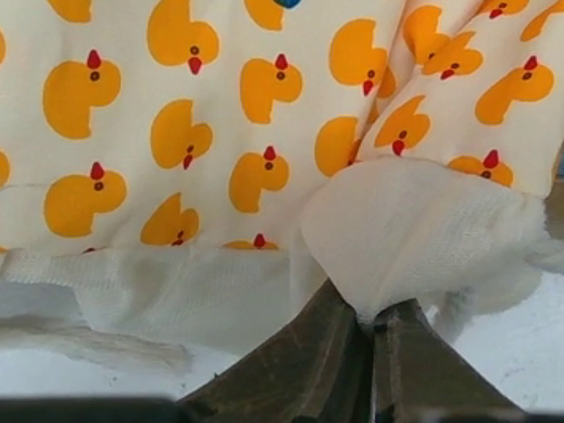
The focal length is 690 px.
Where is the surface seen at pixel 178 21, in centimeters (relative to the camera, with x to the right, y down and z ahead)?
(-2.0, -3.9, 14.4)

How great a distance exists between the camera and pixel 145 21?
14.0cm

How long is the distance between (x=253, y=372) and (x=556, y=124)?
0.070 meters

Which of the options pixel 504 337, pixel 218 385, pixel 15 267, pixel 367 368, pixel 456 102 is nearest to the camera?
pixel 218 385

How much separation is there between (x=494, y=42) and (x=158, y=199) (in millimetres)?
79

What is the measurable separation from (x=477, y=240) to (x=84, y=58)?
8.0 cm

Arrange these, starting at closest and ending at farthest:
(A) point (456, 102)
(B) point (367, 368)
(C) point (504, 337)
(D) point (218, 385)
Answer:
(D) point (218, 385)
(B) point (367, 368)
(A) point (456, 102)
(C) point (504, 337)

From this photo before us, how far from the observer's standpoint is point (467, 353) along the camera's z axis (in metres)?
0.316

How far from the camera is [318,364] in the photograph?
0.090 m

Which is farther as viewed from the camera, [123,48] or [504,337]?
[504,337]

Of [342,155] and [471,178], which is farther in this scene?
[342,155]

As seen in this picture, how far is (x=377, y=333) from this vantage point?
0.350 feet

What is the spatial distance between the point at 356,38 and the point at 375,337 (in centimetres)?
7.2

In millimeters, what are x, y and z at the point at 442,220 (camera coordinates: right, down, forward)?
(27, 2, 114)

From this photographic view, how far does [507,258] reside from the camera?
0.380ft

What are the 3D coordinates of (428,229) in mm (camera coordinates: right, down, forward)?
(25, 3, 115)

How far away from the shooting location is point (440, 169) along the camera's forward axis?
0.391 feet

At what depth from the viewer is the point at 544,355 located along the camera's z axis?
323 mm

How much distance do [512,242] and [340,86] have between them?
59mm

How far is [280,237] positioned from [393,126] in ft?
0.153

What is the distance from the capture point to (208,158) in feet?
0.522

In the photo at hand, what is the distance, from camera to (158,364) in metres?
0.288
